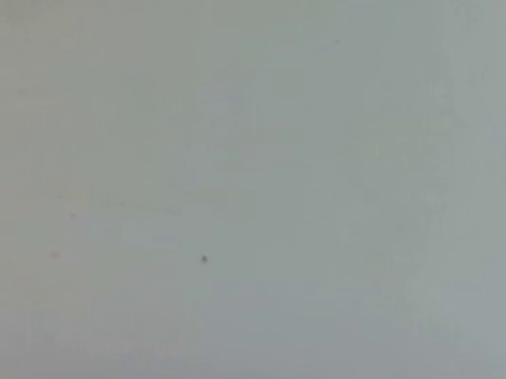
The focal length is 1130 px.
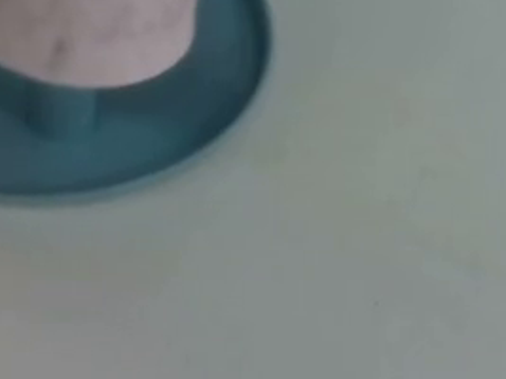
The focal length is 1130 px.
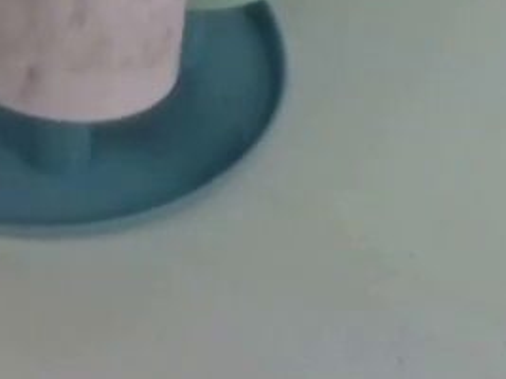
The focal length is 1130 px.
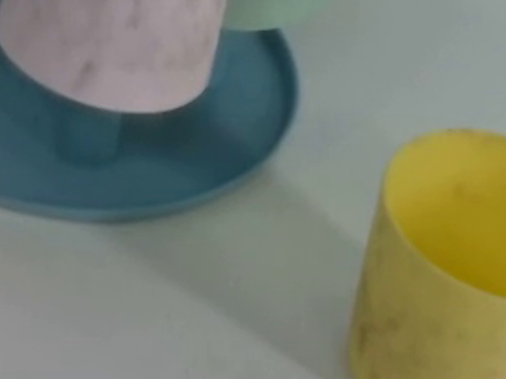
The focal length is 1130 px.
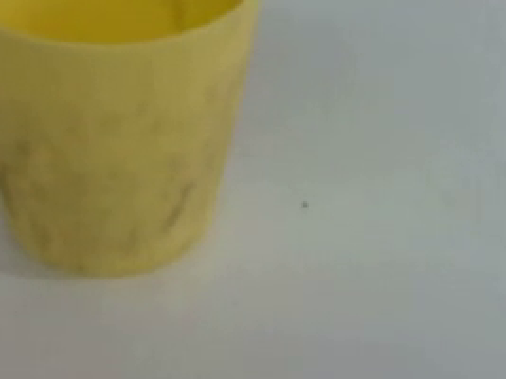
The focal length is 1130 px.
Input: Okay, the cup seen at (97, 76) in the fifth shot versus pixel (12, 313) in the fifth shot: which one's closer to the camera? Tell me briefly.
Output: Pretty sure it's the cup seen at (97, 76) in the fifth shot.
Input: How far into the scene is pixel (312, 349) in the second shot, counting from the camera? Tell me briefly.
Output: Roughly 37.5 cm.
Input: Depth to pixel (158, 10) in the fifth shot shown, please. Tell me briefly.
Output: 31.9 cm, roughly.
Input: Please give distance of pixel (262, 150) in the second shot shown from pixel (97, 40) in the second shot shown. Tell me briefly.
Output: It's about 10.2 cm.
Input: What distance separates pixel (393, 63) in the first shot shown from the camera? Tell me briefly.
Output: About 43.1 cm from the camera.
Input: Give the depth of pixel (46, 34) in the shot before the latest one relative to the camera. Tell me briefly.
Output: 37.5 cm.
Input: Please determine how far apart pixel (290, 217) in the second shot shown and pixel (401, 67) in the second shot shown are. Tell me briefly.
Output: Estimated: 9.8 cm.
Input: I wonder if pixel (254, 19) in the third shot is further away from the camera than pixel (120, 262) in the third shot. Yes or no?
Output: yes
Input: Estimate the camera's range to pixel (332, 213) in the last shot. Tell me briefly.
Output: About 33.3 cm from the camera.
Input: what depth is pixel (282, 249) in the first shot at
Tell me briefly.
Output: About 34.4 cm from the camera.
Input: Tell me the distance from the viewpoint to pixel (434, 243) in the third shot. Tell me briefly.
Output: The camera is 41.5 cm from pixel (434, 243) in the third shot.
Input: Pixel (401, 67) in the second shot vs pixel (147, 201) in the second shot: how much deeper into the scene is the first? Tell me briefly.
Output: Roughly 6.5 cm.
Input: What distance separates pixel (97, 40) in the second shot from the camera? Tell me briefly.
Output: Pixel (97, 40) in the second shot sits about 34.4 cm away.
